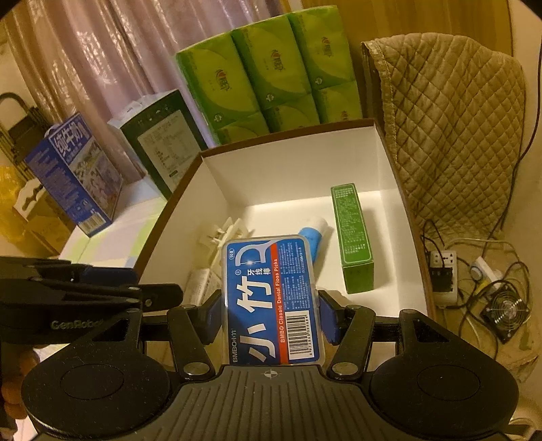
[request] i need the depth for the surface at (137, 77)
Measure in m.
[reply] 1.004
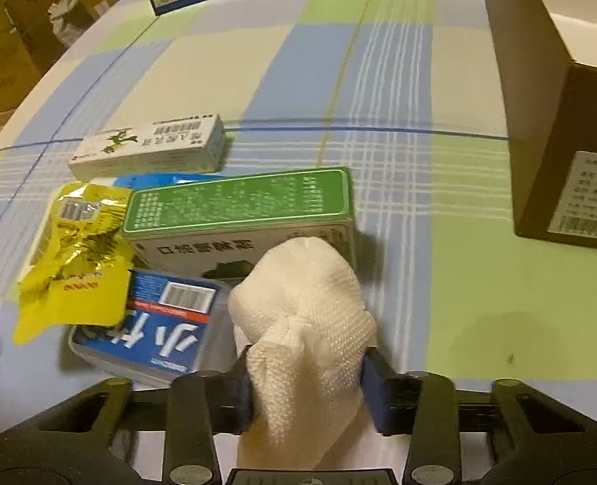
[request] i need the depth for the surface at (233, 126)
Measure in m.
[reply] 0.300
